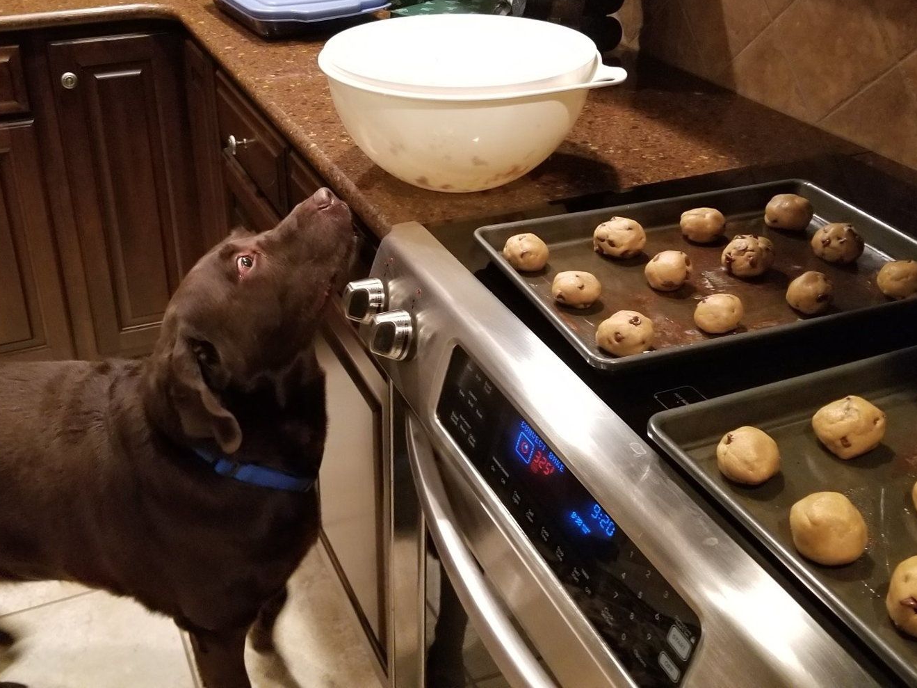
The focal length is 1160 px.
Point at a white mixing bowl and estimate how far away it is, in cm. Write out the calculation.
Location: (464, 99)
Opposite edges: (335, 107), (623, 77)
Span in pixels = sqrt((623 - 335)**2 + (107 - 77)**2) = 290 px
Real span ~ 27.6 cm
Depth = focal length * real span / span in pixels = 1160 * 27.6 / 290 = 110.4 cm
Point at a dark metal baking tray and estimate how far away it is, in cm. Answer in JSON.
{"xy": [712, 273], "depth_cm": 102.8}
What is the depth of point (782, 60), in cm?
140.4
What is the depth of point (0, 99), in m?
1.847
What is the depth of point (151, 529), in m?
1.315
